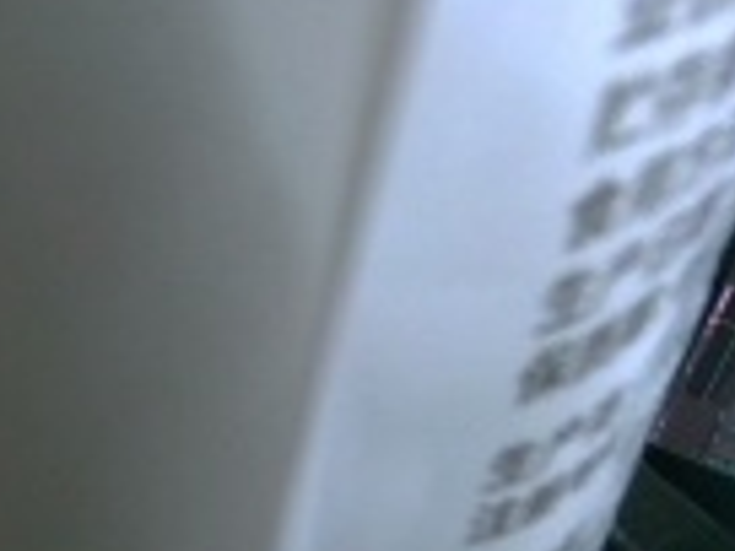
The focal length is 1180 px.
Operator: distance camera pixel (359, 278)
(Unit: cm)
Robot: 4.8
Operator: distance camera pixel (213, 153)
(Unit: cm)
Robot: 4.5
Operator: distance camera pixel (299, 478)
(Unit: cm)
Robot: 5.2
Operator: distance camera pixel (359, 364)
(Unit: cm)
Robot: 5.0
